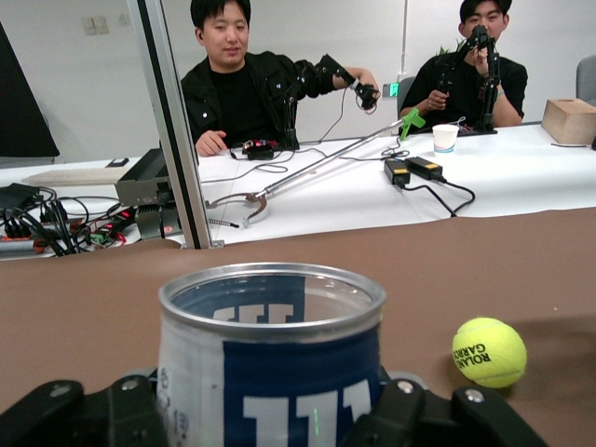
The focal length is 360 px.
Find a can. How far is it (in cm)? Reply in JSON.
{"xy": [270, 362], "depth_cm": 8.5}
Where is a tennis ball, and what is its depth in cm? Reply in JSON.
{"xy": [489, 349], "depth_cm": 34.7}
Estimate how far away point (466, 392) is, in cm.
10.9
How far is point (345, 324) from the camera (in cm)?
9.1
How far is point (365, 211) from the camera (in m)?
0.78
